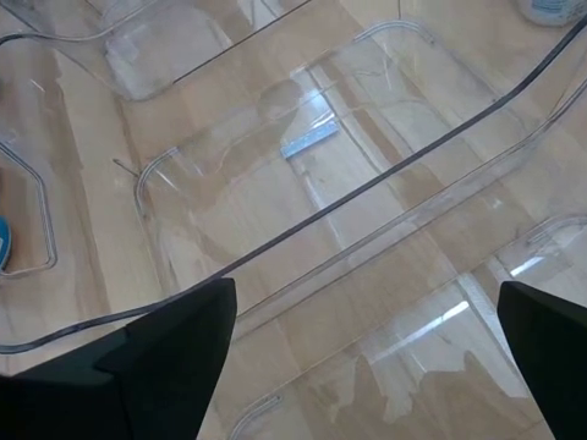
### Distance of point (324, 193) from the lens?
roughly 235 millimeters

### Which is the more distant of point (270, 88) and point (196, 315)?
point (270, 88)

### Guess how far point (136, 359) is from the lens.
roughly 65 millimeters

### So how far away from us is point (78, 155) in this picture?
roughly 321 millimeters

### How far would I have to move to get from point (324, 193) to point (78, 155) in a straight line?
roughly 205 millimeters

